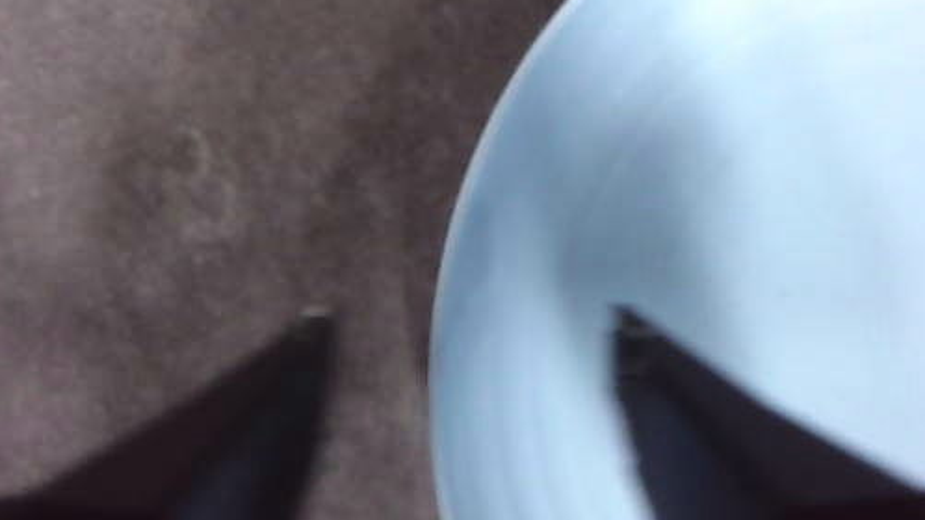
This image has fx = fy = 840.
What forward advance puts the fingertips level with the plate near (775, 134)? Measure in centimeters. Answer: About 4.2 centimetres along the axis.
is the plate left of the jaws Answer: no
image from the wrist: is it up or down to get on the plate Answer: Go up.
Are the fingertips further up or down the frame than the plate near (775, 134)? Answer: In the frame, the fingertips appear further down.
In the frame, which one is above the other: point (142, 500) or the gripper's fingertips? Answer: The gripper's fingertips appear above point (142, 500) in the frame.
